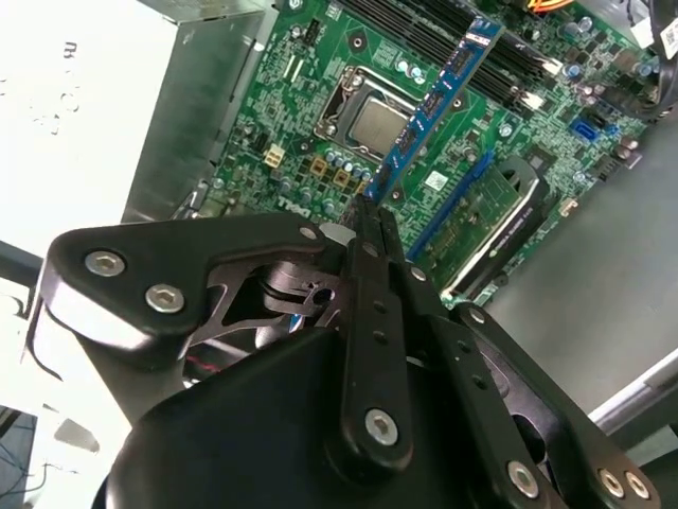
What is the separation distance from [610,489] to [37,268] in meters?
0.21

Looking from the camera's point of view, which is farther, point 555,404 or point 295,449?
point 555,404

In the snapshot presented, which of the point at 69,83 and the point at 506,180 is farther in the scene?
the point at 506,180

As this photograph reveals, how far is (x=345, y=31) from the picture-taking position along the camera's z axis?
0.26m

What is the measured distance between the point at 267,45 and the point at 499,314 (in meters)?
0.26

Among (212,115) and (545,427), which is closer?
(545,427)

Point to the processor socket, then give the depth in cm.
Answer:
[371, 111], 27.4 cm

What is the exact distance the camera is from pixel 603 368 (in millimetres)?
238

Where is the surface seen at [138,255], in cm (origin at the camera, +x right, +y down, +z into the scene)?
(-3.8, 0.1, 8.0)

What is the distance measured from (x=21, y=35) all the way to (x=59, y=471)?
7.224 feet

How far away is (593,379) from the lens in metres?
0.24

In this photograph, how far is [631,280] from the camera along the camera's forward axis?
0.24 metres

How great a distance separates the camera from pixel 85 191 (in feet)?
0.53

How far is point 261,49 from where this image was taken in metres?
0.27

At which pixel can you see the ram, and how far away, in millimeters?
(434, 101), 174 millimeters

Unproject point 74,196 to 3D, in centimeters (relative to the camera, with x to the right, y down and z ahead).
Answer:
(-10.2, -2.1, 16.2)

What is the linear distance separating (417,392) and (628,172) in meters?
0.27

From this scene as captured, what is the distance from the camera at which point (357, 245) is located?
5.15 inches

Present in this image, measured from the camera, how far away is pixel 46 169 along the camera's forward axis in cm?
15.6
